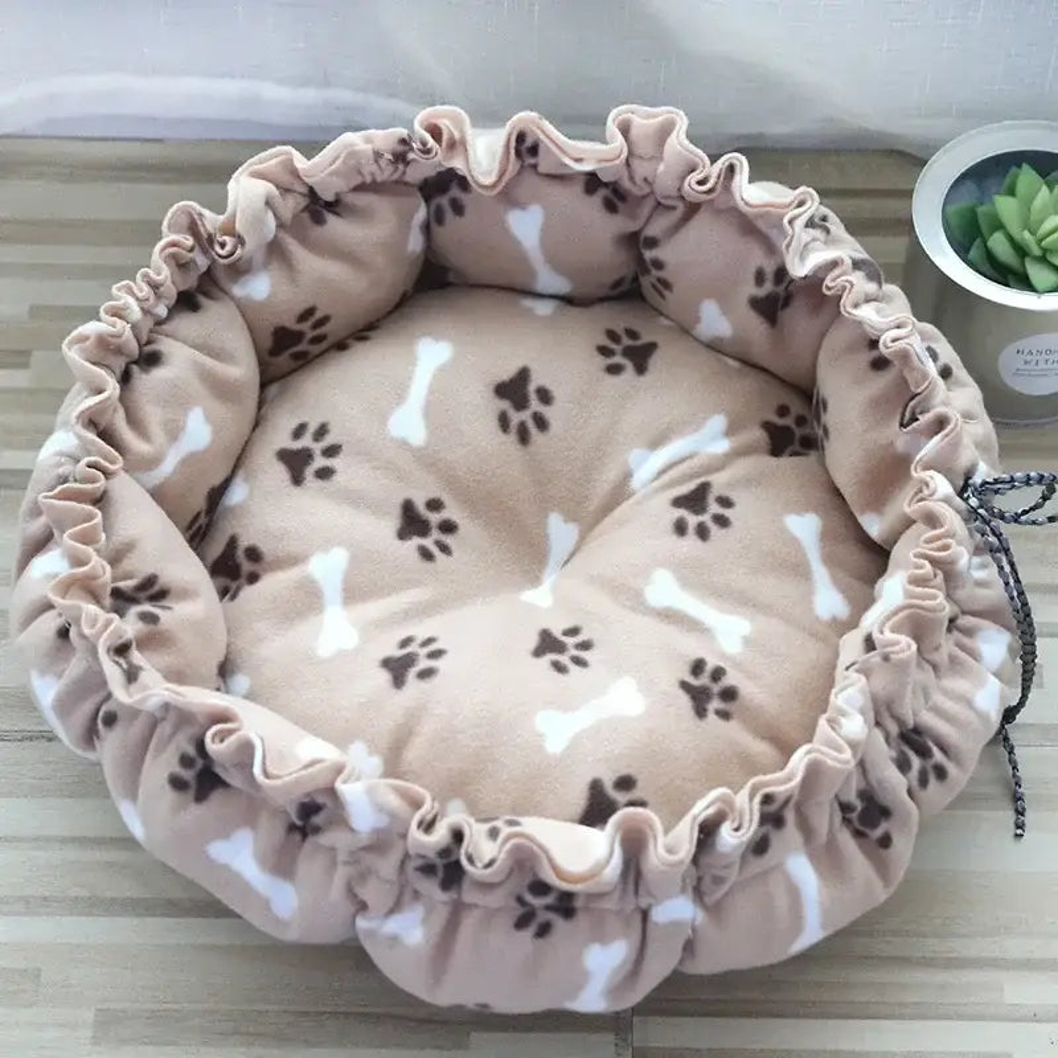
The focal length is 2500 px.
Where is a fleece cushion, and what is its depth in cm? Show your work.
Location: (521, 560)
Edges: (37, 464), (1013, 663)
Size in pixels = sqrt((1013 - 37)^2 + (663 - 464)^2) = 996 px
Real size: about 49.0 cm
Distance = focal length * real size / size in pixels = 2500 * 49.0 / 996 = 123.0 cm
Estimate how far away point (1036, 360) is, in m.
1.309
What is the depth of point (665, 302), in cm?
131.7
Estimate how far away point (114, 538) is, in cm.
118.3
